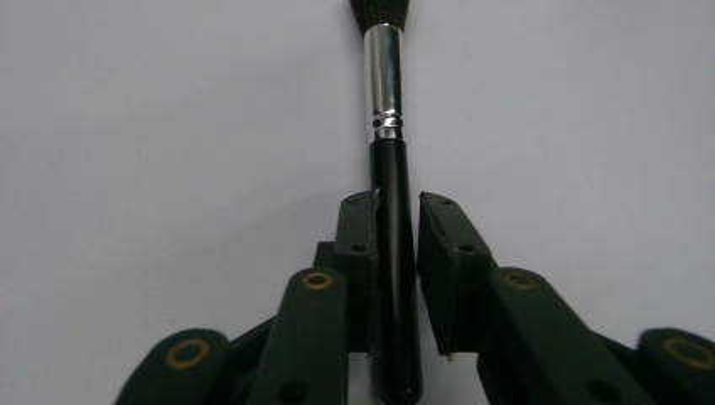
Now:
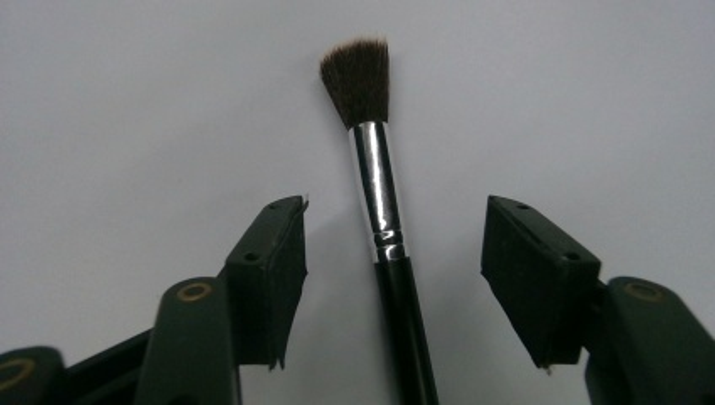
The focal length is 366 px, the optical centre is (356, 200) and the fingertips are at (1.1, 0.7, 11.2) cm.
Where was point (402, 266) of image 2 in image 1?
[397, 145]
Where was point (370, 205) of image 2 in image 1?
[374, 89]
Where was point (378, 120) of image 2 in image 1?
[394, 25]
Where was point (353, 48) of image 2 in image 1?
out of view
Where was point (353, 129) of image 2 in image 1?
[369, 30]
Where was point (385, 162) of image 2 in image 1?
[395, 59]
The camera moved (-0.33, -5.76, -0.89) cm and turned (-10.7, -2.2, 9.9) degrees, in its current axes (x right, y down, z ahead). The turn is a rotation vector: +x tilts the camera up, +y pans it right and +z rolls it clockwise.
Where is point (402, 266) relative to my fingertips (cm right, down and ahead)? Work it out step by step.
Match in image 1: (397, 145)
Lens distortion: small
With the camera's turn undone = (397, 145) rotated by (10.7, 2.2, -9.9) degrees = (397, 64)
Parallax in y = 64 - 266 = -202 px
Pixels from centre = 64 - 200 = -136 px
Depth = (focal length × move down - pixels from centre × move ahead) / parallax = (366 × (-5.76) - (-136) × (-0.89)) / (-202) = (-2108.16 - 121.04) / (-202) = -2229.2 / (-202) = 11.0 cm
Right of the camera = (x - centre x) × depth / focal length = (402 - 356) × 11.0 / 366 = 1.4 cm
Down from the camera = (y - centre y) × depth / focal length = (266 - 200) × 11.0 / 366 = 2.0 cm
From the fingertips = (right, down, depth) - fingertips = (1.4, 2.0, 11.0) - (1.1, 0.7, 11.2) = (0.3, 1.3, -0.2) cm
Between the fingers? maybe
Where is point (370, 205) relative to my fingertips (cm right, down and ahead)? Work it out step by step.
Match in image 1: (374, 89)
Lens distortion: small
With the camera's turn undone = (374, 89) rotated by (10.7, 2.2, -9.9) degrees = (363, 6)
Parallax in y = 6 - 205 = -199 px
Pixels from centre = 6 - 200 = -194 px
Depth = (focal length × move down - pixels from centre × move ahead) / parallax = (366 × (-5.76) - (-194) × (-0.89)) / (-199) = (-2108.16 - 172.66) / (-199) = -2280.82 / (-199) = 11.5 cm
Right of the camera = (x - centre x) × depth / focal length = (370 - 356) × 11.5 / 366 = 0.4 cm
Down from the camera = (y - centre y) × depth / focal length = (205 - 200) × 11.5 / 366 = 0.2 cm
From the fingertips = (right, down, depth) - fingertips = (0.4, 0.2, 11.5) - (1.1, 0.7, 11.2) = (-0.7, -0.5, 0.3) cm
Between the fingers? yes
